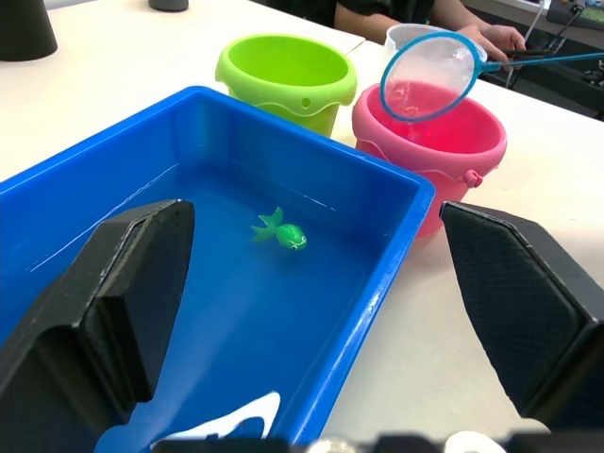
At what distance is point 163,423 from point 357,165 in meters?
0.190

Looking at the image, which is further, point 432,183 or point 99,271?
point 432,183

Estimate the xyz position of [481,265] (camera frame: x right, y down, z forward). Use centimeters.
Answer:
(3.9, 0.9, 8.1)

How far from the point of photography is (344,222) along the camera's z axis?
282mm

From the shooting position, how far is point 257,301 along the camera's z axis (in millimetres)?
239

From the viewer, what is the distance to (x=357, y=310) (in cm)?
17.3

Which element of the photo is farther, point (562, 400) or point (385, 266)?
point (385, 266)

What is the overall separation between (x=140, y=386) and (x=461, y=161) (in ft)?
0.788

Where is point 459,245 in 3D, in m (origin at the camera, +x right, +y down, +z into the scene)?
(0.039, 0.006, 0.092)

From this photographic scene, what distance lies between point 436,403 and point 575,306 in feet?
0.627

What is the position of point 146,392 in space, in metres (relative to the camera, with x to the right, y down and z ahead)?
(-0.028, 0.031, 0.067)

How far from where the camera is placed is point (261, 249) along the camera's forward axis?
0.883 feet

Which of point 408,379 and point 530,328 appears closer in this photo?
point 530,328

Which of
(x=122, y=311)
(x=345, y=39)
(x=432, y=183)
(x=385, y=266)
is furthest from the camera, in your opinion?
(x=345, y=39)

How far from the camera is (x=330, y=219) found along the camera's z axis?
287 mm

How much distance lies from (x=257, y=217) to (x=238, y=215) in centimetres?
1.5

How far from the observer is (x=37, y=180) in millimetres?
199

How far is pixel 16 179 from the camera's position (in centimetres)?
19.3

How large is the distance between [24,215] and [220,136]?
0.147 metres

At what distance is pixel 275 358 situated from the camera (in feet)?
0.697

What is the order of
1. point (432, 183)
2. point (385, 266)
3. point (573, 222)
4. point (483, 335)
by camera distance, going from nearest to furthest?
point (483, 335) < point (385, 266) < point (432, 183) < point (573, 222)

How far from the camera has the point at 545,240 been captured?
0.070m
